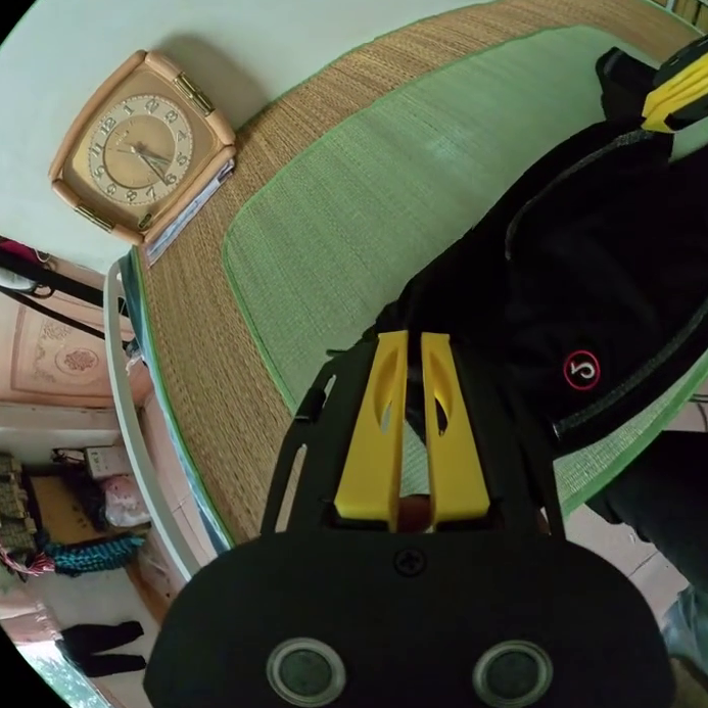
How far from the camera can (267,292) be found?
1.326 ft

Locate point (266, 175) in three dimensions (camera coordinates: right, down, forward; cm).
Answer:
(-16.9, -31.2, 44.6)

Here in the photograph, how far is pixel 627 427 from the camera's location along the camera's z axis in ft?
0.665

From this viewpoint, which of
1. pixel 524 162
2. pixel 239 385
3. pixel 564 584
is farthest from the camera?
pixel 239 385

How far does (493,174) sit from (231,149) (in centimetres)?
49.3

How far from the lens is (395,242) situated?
33.5 centimetres

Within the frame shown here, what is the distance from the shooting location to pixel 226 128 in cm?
42.9

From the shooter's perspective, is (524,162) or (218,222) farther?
(218,222)

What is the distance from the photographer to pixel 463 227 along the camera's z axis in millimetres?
303

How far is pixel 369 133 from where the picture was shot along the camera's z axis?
37.2 centimetres

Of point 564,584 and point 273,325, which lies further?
point 273,325

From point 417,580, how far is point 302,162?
0.525 metres

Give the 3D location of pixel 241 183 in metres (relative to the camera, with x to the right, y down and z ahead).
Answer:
(-0.224, -0.313, 0.469)

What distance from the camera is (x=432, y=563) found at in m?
0.046

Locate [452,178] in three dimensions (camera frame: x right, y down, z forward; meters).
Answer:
(0.119, -0.229, 0.314)

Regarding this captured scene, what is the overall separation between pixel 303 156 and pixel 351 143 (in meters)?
0.088

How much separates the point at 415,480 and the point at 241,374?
279mm

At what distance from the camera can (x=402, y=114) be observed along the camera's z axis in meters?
0.355

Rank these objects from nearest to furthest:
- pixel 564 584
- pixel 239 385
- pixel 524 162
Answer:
pixel 564 584
pixel 524 162
pixel 239 385

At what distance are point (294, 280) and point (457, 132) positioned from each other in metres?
0.316

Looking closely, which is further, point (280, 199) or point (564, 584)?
point (280, 199)

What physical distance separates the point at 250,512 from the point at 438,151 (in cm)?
57.8

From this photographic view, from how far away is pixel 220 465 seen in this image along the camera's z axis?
410 millimetres
